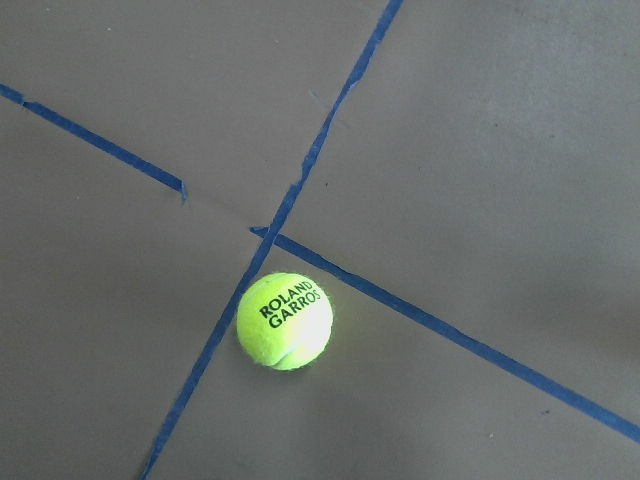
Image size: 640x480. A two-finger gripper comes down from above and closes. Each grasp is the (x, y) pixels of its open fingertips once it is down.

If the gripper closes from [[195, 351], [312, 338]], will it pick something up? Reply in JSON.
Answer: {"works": false, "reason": "finger_hits_object"}

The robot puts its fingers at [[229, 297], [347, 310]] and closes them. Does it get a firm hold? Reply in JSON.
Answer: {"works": true}

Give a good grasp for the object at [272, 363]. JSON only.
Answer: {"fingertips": [[262, 262], [310, 378]]}

